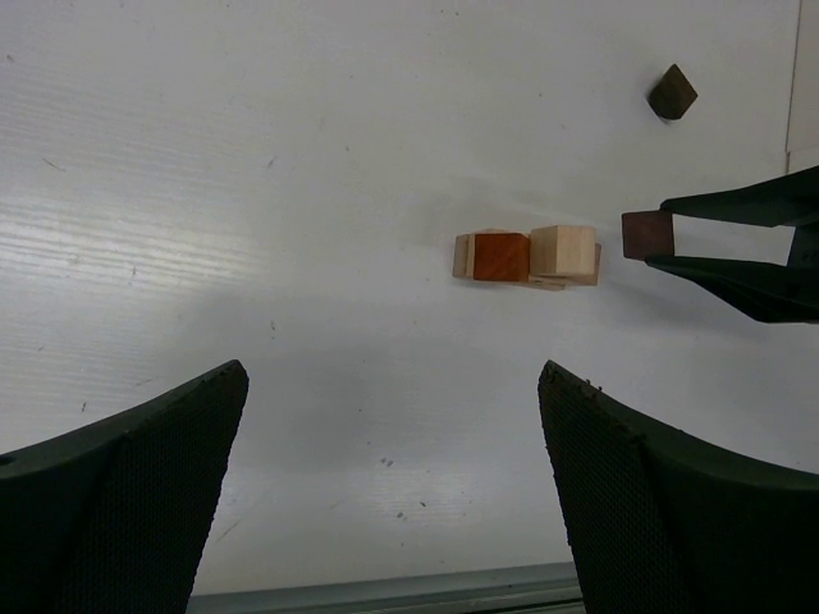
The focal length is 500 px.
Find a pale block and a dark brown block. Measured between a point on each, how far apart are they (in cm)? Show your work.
Pale block: at (563, 251), depth: about 30.6 cm
Dark brown block: at (646, 236), depth: about 31.0 cm
Gap in the image plane: about 5.4 cm
Depth gap = 31.0 - 30.6 = 0.4 cm
Distance = sqrt(gap in the image plane^2 + depth gap^2) = sqrt(5.4^2 + 0.4^2) = 5.4 cm
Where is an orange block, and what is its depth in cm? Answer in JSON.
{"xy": [502, 257], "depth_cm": 30.9}
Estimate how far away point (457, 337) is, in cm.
36.3
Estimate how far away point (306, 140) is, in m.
0.32
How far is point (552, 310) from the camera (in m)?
0.39
